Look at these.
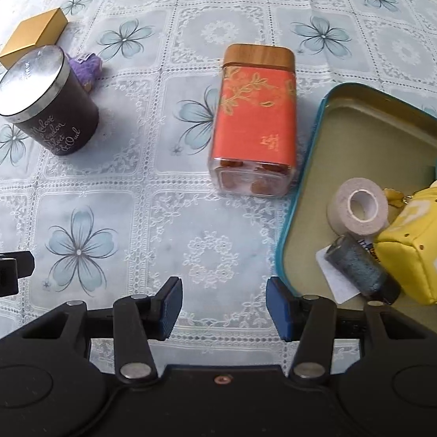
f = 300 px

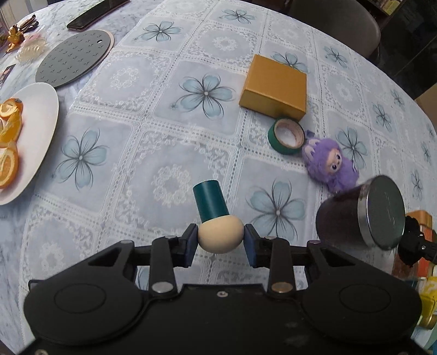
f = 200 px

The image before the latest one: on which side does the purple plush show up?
Left

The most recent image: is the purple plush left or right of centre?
Right

